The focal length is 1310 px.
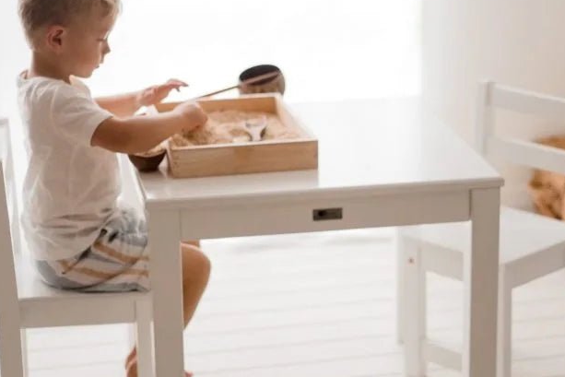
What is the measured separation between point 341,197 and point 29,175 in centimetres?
62

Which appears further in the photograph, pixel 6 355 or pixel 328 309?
pixel 328 309

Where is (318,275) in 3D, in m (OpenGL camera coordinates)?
(0.10, -0.24, -3.58)

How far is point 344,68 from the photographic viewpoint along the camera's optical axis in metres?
3.73

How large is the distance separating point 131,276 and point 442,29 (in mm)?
1551

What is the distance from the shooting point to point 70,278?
8.33 ft

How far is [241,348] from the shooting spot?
3.13m

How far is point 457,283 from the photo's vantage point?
3.52 metres

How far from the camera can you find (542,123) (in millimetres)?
3898

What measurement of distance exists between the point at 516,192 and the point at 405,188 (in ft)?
5.29

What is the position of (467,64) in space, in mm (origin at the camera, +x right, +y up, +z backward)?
(542, 364, -3796)

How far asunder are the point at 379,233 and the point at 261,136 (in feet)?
4.51

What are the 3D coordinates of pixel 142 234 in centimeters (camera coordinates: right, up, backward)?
(-27, -9, -258)

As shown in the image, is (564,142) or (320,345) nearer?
(320,345)

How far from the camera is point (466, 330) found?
2.53m

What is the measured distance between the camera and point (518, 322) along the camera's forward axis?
10.6 ft

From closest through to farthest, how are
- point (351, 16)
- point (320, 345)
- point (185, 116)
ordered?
point (185, 116), point (320, 345), point (351, 16)

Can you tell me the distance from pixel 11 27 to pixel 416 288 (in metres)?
1.39

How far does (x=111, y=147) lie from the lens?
2.39 metres

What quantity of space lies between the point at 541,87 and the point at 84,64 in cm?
177

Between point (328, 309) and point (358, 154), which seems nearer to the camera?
point (358, 154)

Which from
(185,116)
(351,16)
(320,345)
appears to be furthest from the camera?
(351,16)

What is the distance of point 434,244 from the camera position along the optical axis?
2739mm
